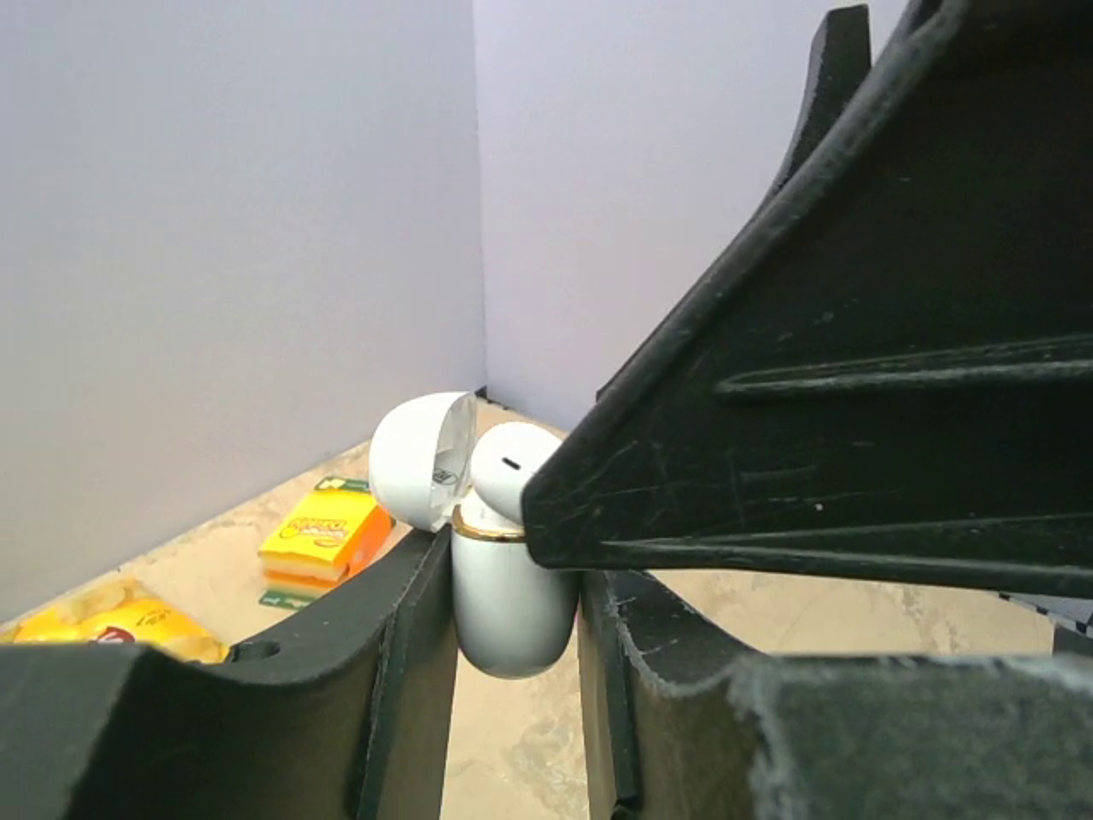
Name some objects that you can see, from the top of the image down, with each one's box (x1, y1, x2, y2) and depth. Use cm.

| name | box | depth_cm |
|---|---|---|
| yellow and orange package | [260, 477, 393, 594] | 58.2 |
| yellow and orange package | [0, 577, 229, 663] | 51.6 |

